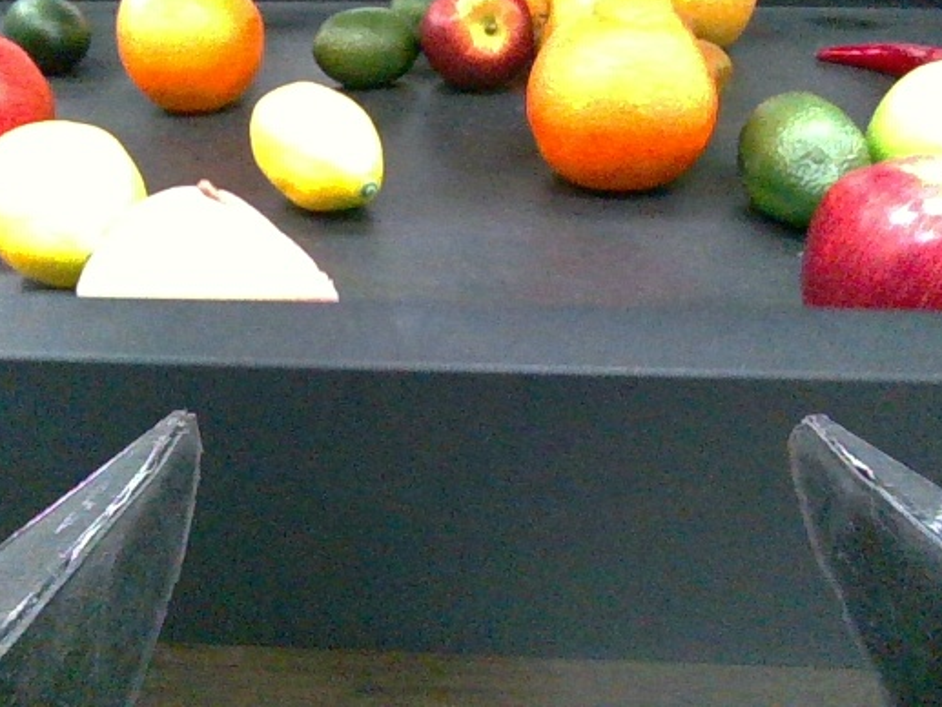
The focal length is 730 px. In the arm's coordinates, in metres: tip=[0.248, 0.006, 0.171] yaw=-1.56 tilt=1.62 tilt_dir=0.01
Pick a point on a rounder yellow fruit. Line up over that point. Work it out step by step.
Rounder yellow fruit: at (59, 197)
Where the gripper would land: below the picture
Offset right in the picture ≈ -0.156 m
Offset up in the picture ≈ 0.186 m
Picture right, in the arm's axes = (cos(yaw), sin(yaw)) = (cos(-1.56), sin(-1.56)) = (0.011, -1.000)
Picture up, in the arm's axes = (-sin(yaw), cos(yaw)) = (1.000, 0.011)
Move = offset right × picture right + offset up × picture up = -0.156 × (0.011, -1.000) + 0.186 × (1.000, 0.011) = (0.184, 0.158) m
Target = tip + move = (0.248, 0.006) + (0.184, 0.158) = (0.432, 0.164) m
Length of the move = √(0.184² + 0.158²) = 0.243 m
Lined up already (within 0.02 m)? 0.243 ≥ 0.02, so no
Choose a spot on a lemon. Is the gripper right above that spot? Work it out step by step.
Lemon: at (317, 143)
Where the gripper would land: below the picture
Offset right in the picture ≈ -0.064 m
Offset up in the picture ≈ 0.254 m
Picture right, in the arm's axes = (cos(yaw), sin(yaw)) = (cos(-1.56), sin(-1.56)) = (0.011, -1.000)
Picture up, in the arm's axes = (-sin(yaw), cos(yaw)) = (1.000, 0.011)
Move = offset right × picture right + offset up × picture up = -0.064 × (0.011, -1.000) + 0.254 × (1.000, 0.011) = (0.253, 0.067) m
Target = tip + move = (0.248, 0.006) + (0.253, 0.067) = (0.501, 0.073) m
Length of the move = √(0.253² + 0.067²) = 0.262 m
Lined up (within 0.02 m)? 0.262 ≥ 0.02, so no
